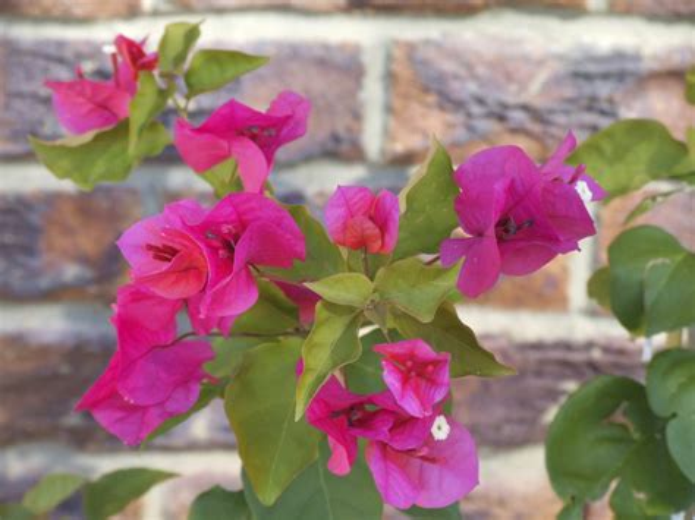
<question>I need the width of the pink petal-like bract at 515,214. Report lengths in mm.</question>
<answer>59</answer>
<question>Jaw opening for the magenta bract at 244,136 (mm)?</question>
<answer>48</answer>
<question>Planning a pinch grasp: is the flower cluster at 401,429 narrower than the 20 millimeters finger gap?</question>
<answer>no</answer>
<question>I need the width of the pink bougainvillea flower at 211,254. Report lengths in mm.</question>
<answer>57</answer>
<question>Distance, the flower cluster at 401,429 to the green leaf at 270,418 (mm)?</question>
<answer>59</answer>
